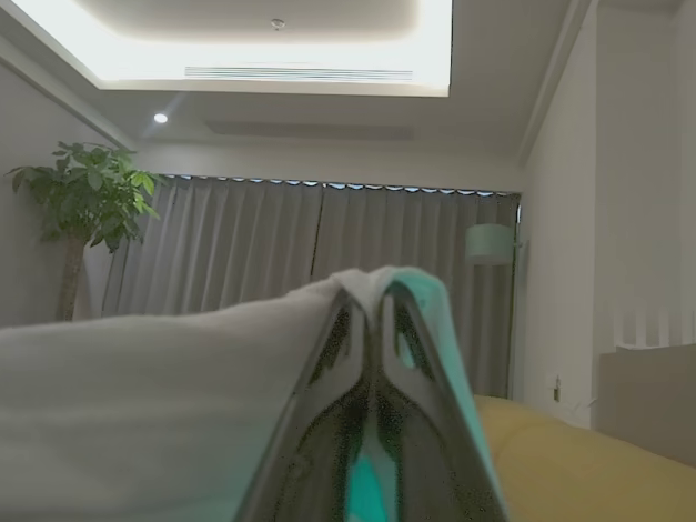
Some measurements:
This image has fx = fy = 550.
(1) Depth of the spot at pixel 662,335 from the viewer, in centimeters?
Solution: 166.8 cm
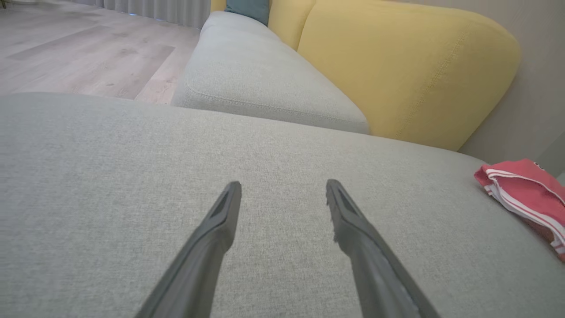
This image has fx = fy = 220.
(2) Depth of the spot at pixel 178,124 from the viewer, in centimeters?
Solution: 29.2 cm
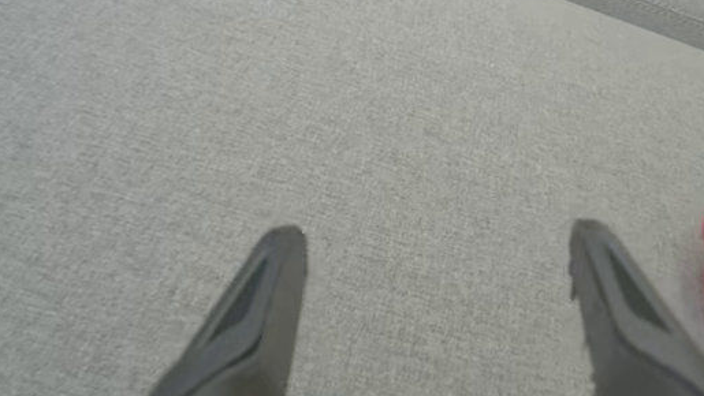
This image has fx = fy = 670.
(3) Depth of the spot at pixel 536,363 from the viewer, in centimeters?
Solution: 20.3 cm
